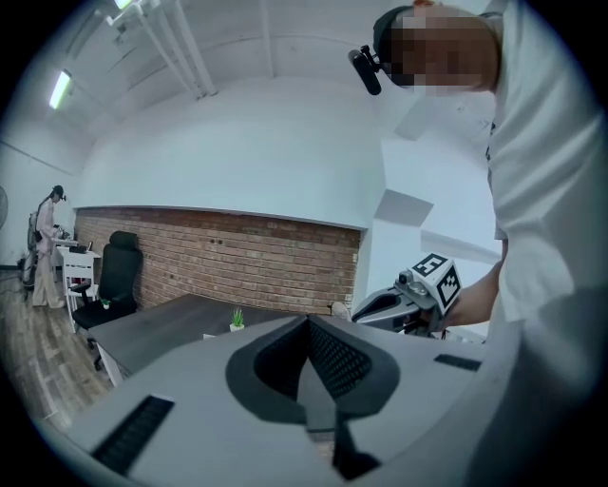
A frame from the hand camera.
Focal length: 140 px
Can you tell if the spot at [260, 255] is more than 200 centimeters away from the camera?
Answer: No.
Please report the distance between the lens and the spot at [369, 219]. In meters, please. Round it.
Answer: Relative to the camera, the spot at [369, 219] sits at a depth of 0.94 meters.
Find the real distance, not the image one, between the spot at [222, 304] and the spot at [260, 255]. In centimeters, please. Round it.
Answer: The straight-line distance between the spot at [222, 304] and the spot at [260, 255] is 46 centimeters.
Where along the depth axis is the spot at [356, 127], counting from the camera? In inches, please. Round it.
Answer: Measured from the camera, the spot at [356, 127] is 40 inches away.
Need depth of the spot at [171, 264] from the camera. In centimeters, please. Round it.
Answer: Seen from the camera, the spot at [171, 264] lies at a depth of 100 centimeters.
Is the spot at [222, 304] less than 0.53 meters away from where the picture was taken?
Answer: No.
